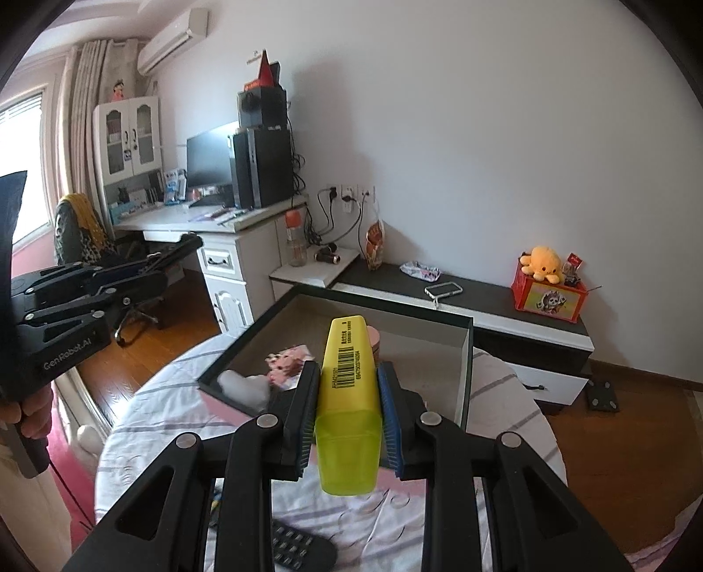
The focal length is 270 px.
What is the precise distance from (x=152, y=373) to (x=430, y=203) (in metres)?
1.69

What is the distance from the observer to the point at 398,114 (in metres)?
1.01

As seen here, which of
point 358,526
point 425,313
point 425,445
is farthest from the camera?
point 425,313

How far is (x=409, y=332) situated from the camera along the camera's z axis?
0.39 metres

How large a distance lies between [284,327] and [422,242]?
0.99 m

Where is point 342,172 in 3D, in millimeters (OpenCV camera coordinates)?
(-43, -550, 1237)

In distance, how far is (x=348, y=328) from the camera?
0.14 meters

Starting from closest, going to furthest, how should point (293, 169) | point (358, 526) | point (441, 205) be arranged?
point (358, 526)
point (441, 205)
point (293, 169)

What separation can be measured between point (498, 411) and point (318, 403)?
274mm

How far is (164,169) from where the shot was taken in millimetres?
1723

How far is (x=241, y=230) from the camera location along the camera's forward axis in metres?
1.00

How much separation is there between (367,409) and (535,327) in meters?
1.08

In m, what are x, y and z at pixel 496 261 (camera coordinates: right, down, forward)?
(0.675, -0.119, 1.135)

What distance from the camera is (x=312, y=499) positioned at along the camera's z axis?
0.621 ft

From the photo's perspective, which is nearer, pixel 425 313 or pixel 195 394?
pixel 195 394

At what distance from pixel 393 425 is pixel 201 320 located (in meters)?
1.83

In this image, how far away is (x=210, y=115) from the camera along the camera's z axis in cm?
135.2

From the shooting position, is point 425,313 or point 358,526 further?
point 425,313

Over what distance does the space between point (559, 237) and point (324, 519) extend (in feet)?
4.31

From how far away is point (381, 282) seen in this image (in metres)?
1.18

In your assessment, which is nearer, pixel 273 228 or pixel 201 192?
pixel 273 228

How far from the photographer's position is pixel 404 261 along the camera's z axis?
4.347 feet

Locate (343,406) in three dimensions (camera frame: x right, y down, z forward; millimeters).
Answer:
(-3, 41, 86)
